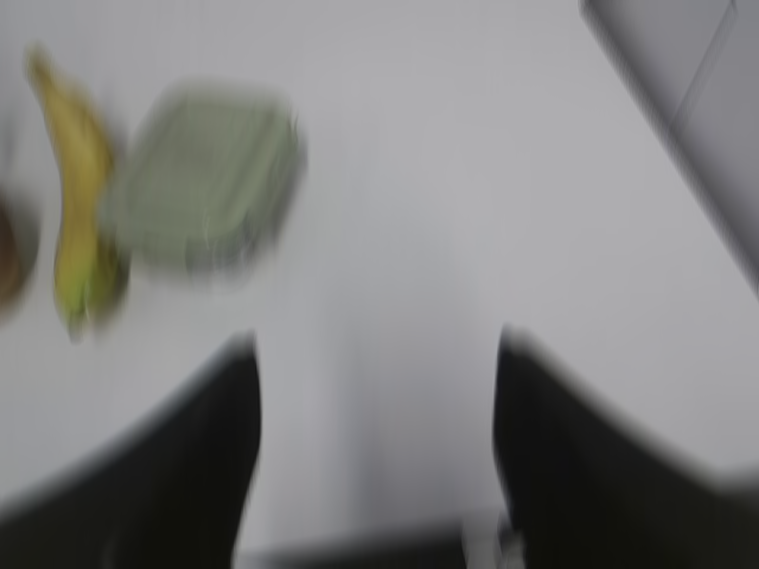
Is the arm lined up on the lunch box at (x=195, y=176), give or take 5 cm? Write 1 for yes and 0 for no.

0

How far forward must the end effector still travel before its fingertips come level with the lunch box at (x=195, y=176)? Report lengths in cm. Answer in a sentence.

The remaining forward travel before the fingers are even with the lunch box at (x=195, y=176) is 27.0 cm.

